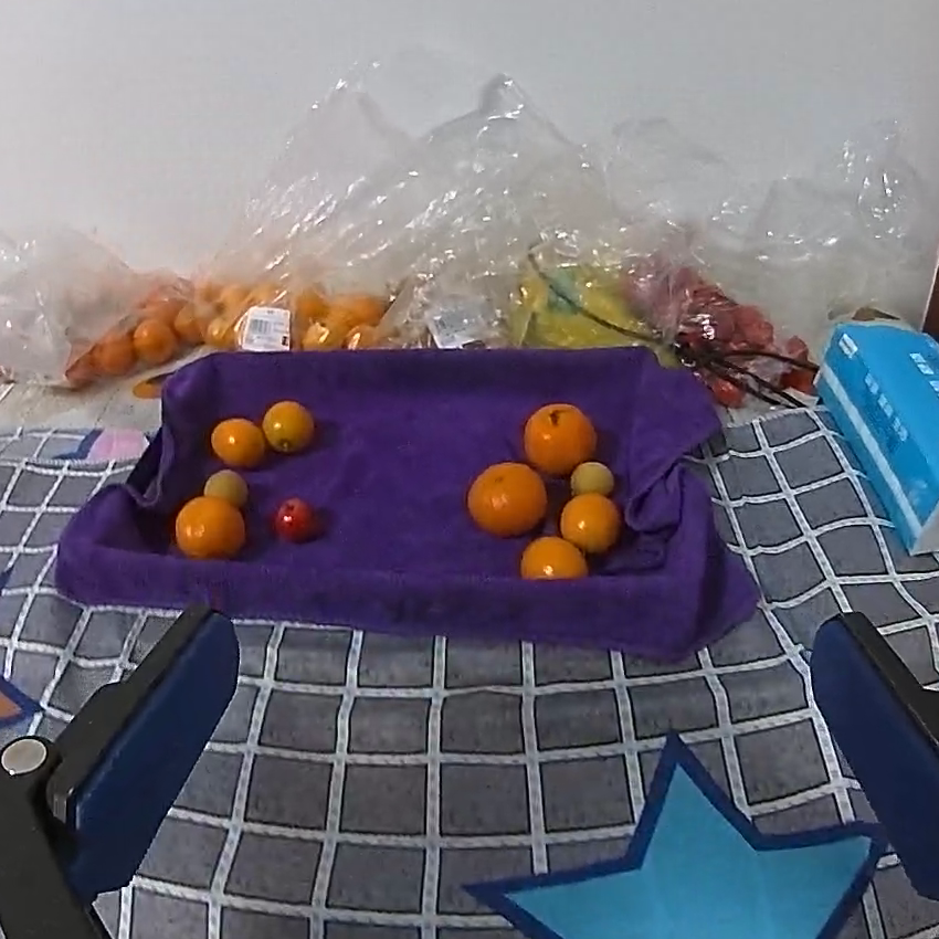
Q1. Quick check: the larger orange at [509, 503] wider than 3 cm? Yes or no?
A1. yes

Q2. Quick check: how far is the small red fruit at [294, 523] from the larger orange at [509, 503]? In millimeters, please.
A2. 121 mm

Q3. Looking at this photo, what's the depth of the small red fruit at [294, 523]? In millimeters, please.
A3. 361 mm

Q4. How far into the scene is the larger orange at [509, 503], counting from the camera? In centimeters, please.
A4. 35.8 cm

